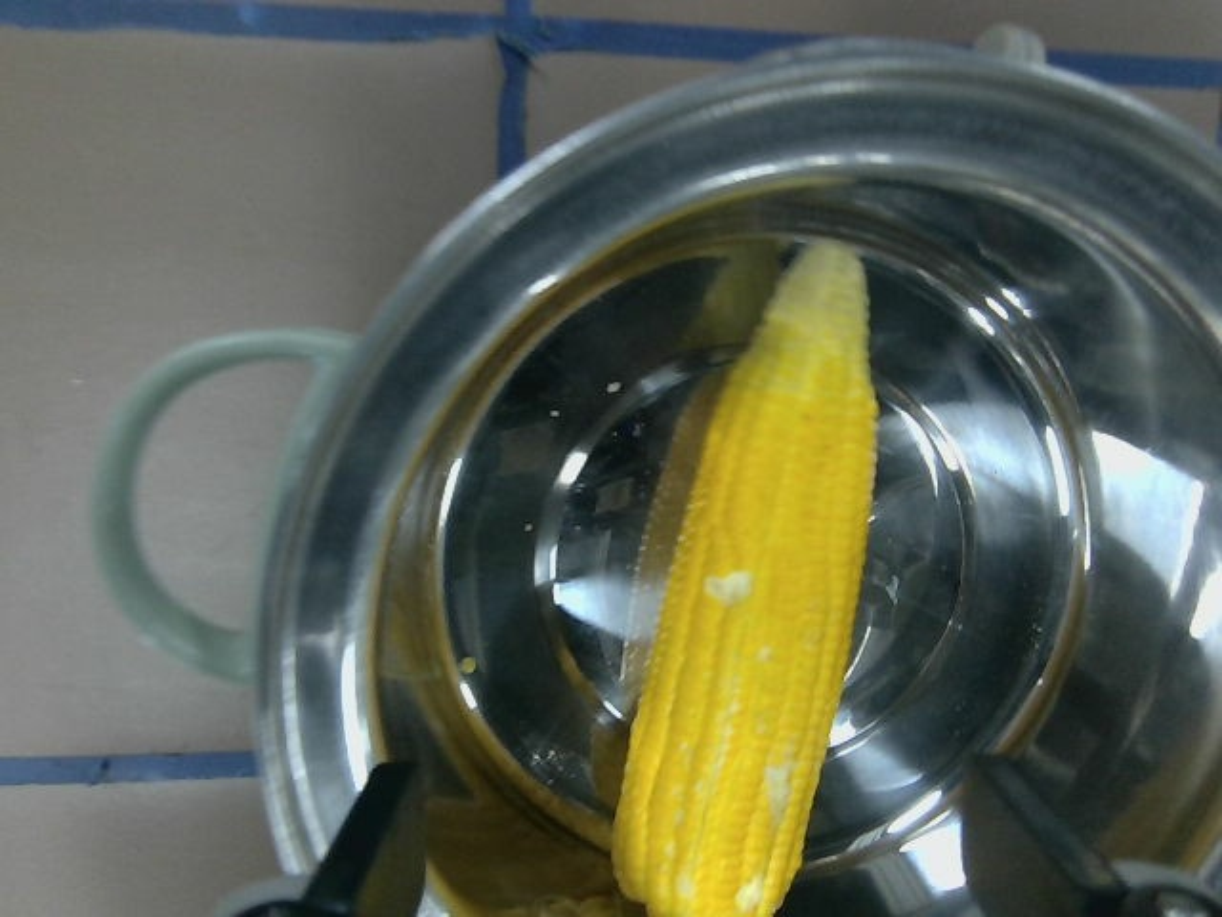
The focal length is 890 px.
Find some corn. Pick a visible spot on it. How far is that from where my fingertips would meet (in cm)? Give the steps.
Where the fingertips would meet: pixel (684, 779), depth ~ 16.0 cm
Corn: pixel (728, 744), depth ~ 21.9 cm
Ahead = object depth - fingertip depth = 21.9 - 16.0 = 5.9 cm
Right of the fingertips ~ 1.5 cm
Down from the fingertips ~ 1.2 cm
Distance = sqrt(ahead**2 + right**2 + down**2) = sqrt(5.9**2 + 1.5**2 + 1.2**2) = 6.2 cm
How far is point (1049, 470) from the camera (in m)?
0.284
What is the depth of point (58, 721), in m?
0.310
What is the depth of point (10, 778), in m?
0.310
